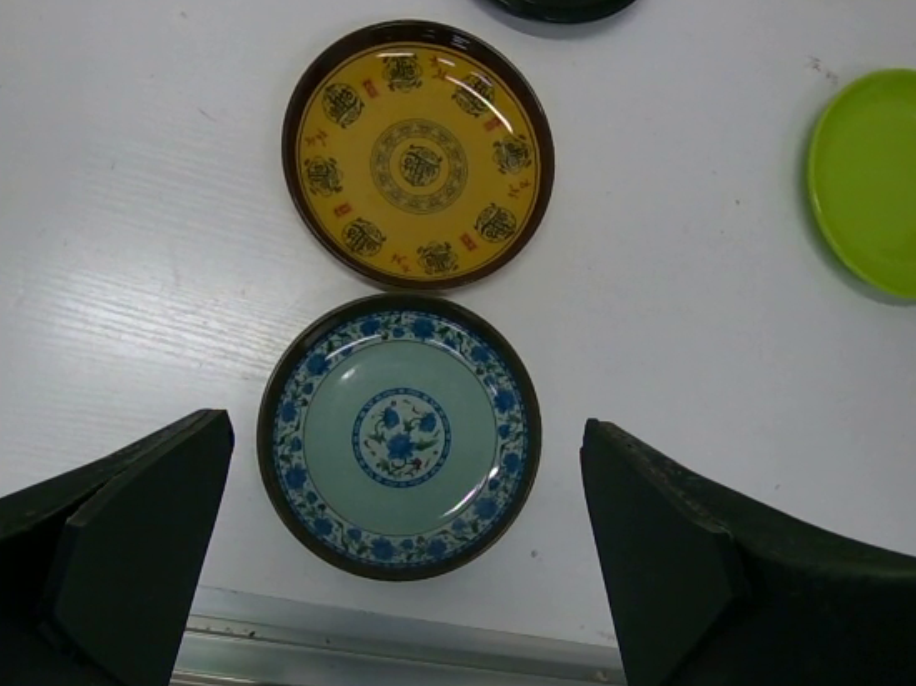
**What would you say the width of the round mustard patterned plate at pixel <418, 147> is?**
15.1 centimetres.

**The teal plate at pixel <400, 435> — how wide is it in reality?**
15.0 centimetres.

